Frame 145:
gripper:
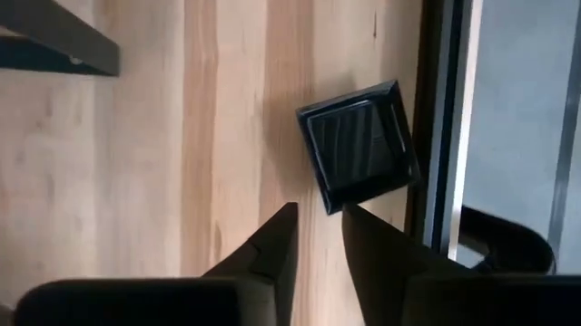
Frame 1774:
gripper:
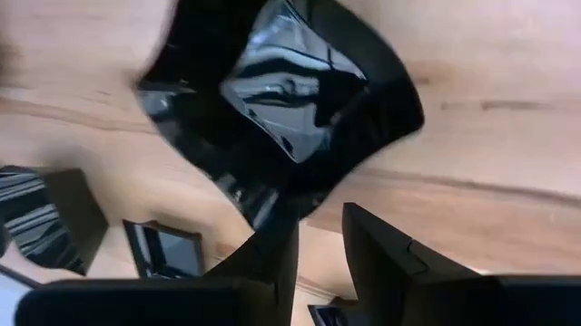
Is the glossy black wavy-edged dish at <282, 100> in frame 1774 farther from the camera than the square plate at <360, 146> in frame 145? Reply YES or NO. NO
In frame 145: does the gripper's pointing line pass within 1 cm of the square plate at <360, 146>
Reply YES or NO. NO
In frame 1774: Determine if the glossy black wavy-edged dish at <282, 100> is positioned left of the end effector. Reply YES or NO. YES
